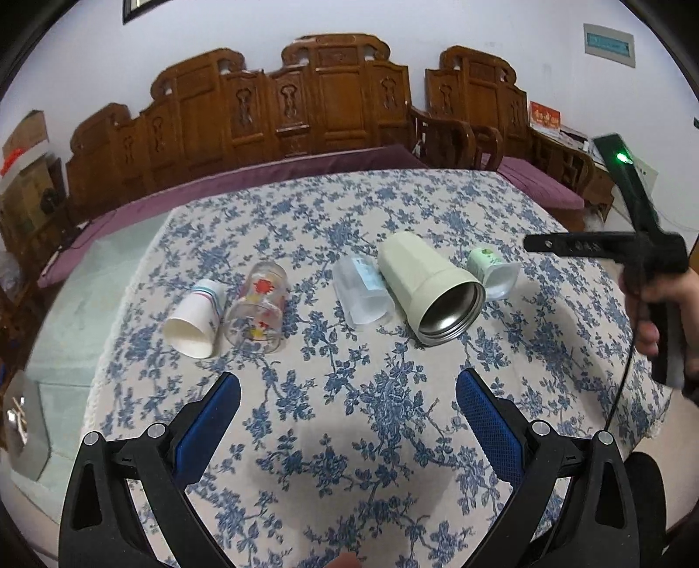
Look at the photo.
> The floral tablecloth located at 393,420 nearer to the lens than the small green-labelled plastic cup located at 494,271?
Yes
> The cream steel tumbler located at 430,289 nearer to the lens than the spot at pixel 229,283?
Yes
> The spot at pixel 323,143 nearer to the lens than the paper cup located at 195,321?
No
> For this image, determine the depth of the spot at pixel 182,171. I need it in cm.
107.0 cm or so.
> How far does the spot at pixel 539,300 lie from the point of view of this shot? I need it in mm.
That's 339 mm.
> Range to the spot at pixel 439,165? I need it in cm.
I'd say 94.3 cm.
